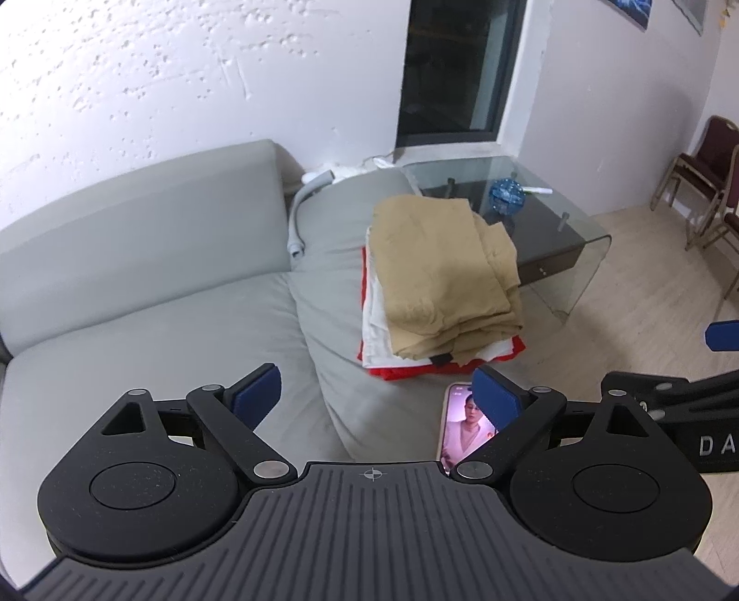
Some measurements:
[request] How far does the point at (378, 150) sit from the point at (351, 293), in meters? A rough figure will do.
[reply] Roughly 0.49 m
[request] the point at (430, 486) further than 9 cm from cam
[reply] No
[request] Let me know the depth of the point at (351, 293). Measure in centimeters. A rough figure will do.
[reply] Roughly 63 cm
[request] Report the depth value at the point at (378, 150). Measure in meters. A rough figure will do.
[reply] Roughly 0.91 m
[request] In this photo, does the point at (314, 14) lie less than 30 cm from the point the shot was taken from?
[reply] No
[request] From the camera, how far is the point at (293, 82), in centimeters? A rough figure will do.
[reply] Roughly 67 cm
